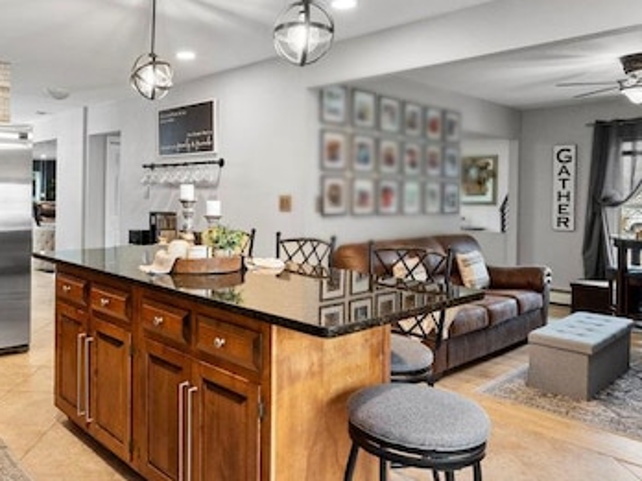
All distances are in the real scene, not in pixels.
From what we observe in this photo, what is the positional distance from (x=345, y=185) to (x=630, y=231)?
3894 millimetres

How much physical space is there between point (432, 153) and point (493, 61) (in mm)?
1418

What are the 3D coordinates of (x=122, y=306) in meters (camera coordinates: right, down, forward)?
(-0.89, 0.30, 2.46)

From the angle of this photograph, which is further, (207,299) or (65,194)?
(65,194)

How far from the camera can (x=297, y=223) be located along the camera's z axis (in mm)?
4953

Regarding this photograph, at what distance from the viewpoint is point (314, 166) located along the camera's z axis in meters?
4.94

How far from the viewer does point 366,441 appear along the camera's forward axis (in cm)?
184

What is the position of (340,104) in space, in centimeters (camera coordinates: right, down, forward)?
(16, -124, 514)

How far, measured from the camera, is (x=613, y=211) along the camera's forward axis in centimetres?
737

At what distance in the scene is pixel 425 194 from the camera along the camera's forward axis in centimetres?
630

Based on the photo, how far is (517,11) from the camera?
368cm

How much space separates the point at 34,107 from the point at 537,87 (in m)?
6.39

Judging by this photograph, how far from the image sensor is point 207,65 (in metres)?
5.23

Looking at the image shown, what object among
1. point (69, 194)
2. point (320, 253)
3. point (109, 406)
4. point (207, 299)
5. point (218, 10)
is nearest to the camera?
point (207, 299)

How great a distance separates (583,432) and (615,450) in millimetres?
219

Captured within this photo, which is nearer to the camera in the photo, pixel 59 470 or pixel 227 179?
pixel 59 470

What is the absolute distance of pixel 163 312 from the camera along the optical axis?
2217 mm

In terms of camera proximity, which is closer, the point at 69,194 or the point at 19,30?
the point at 19,30

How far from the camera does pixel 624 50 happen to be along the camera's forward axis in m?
4.89

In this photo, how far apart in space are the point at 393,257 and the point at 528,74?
2278 millimetres

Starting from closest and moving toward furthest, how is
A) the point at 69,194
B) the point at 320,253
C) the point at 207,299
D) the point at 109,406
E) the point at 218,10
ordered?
the point at 207,299
the point at 109,406
the point at 218,10
the point at 320,253
the point at 69,194

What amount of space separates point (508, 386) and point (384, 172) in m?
2.28

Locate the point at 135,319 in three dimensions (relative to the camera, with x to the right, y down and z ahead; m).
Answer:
(-0.80, 0.34, 2.38)
